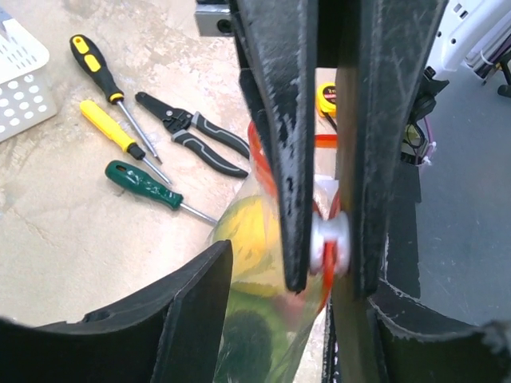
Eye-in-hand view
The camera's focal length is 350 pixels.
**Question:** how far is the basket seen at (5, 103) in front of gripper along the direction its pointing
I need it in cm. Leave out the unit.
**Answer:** 20.6

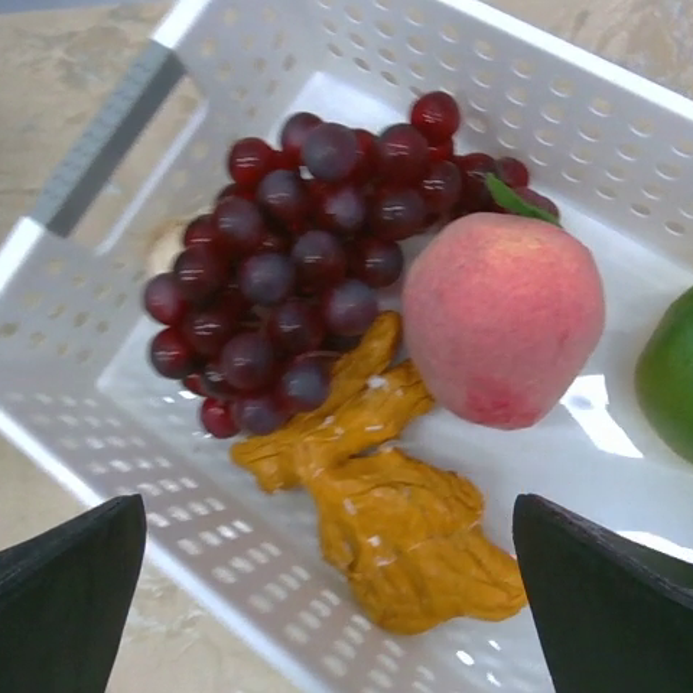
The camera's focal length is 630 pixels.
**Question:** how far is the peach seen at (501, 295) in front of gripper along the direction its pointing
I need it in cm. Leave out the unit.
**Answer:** 7.6

